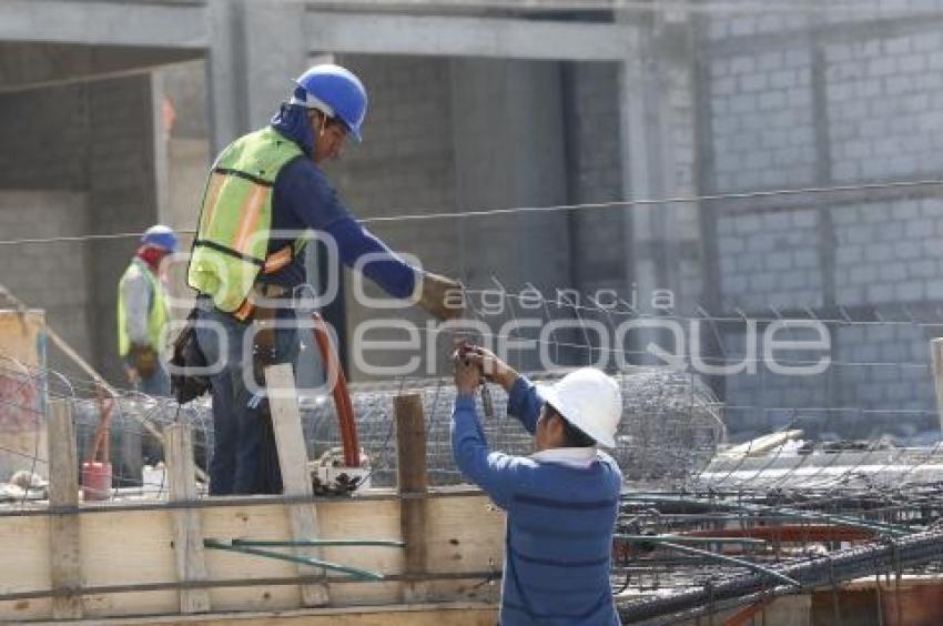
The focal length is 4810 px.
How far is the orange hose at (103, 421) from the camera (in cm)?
2317.2
